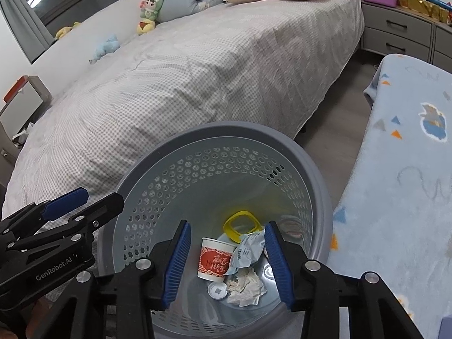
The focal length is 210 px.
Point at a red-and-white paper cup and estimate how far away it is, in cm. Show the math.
Pixel: (215, 259)
Edge pixels: (199, 257), (229, 264)
Span in the image = √((229 − 199)² + (264 − 257)²) = 31 px
Real span ≈ 5.7 cm
Depth = focal length × real span / span in the image = 210 × 5.7 / 31 = 38.6 cm
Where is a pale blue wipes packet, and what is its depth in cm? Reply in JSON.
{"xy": [246, 253], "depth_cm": 35.5}
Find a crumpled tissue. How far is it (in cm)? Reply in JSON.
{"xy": [246, 287], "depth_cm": 33.2}
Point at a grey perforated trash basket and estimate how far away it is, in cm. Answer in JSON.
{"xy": [314, 177], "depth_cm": 17.3}
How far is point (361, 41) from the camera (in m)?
0.860
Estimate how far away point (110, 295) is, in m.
0.061
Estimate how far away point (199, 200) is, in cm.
35.6
